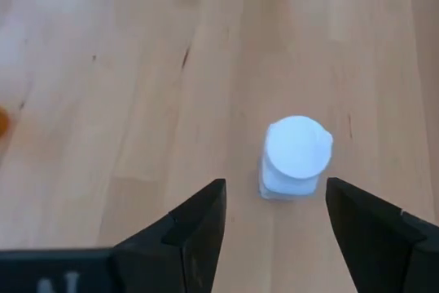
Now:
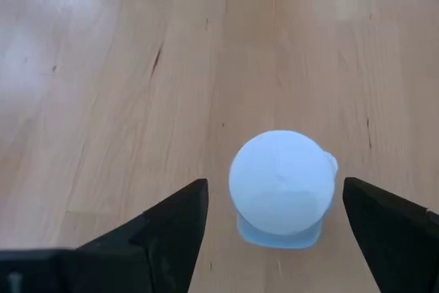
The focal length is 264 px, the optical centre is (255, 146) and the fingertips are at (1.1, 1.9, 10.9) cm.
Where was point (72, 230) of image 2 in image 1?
[118, 193]
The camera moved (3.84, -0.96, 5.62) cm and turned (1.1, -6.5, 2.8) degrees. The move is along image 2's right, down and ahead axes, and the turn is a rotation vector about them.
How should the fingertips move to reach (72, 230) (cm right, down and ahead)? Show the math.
In image 1: (118, 193)
Lens distortion: small
Corrected for the turn = (118, 193) rotated by (-1.1, 6.5, -2.8) degrees = (156, 201)
Disparity in x = 156 − 72 = 84 px
Pixels from centre = 156 − 255 = -99 px
Depth = (focal length × move right − pixels from centre × move ahead) ÷ disparity = (264 × 3.84 − (-99) × 5.62) ÷ 84 = (1013.76 − (-556.38)) ÷ 84 = 1570.14 ÷ 84 = 18.7 cm
Right of the camera ≈ -13.1 cm
Down from the camera ≈ 6.1 cm
Offset = (right, down, depth) − fingertips = (-13.1, 6.1, 18.7) − (1.1, 1.9, 10.9) = (-14.2, 4.2, 7.8) cm
Between the fingers? no
